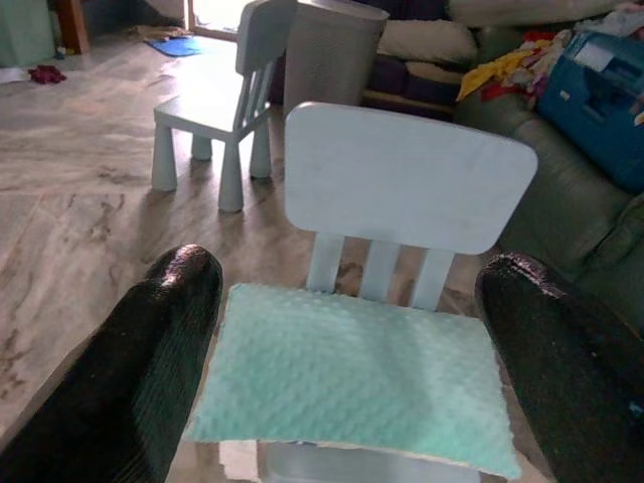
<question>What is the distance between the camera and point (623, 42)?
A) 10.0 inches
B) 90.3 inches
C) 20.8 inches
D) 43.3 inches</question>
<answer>D)</answer>
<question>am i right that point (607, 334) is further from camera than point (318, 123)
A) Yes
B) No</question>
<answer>B)</answer>
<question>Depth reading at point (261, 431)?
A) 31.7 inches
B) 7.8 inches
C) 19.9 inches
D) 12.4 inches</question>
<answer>C)</answer>
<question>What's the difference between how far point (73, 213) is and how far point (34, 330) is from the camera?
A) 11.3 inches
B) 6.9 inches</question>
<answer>A)</answer>
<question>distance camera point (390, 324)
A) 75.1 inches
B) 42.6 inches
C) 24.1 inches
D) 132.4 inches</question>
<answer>C)</answer>
